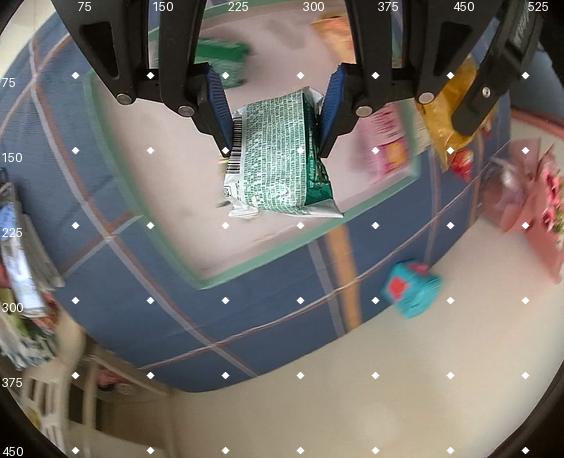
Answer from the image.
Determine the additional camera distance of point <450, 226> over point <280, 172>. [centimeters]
roughly 26.6 cm
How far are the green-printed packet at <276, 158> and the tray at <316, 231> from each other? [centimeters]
roughly 13.4 cm
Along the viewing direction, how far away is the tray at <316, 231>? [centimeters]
roughly 21.9 cm
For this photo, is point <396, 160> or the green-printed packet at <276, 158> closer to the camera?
the green-printed packet at <276, 158>
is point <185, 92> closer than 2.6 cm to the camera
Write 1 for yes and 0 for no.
0
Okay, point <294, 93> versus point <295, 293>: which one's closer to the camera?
point <294, 93>
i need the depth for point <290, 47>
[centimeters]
roughly 16.0 cm
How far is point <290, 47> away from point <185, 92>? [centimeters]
roughly 15.1 cm
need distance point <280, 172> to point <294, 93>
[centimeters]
roughly 4.1 cm
